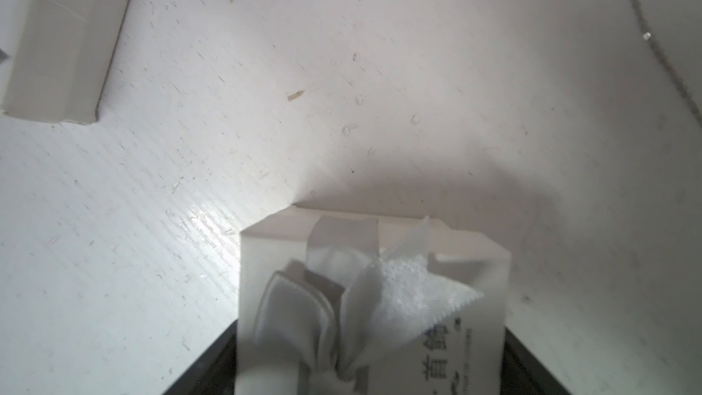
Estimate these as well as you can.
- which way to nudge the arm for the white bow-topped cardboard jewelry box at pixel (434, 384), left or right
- Right
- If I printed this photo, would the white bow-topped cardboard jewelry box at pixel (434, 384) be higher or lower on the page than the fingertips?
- Lower
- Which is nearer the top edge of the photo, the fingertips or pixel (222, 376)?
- The fingertips
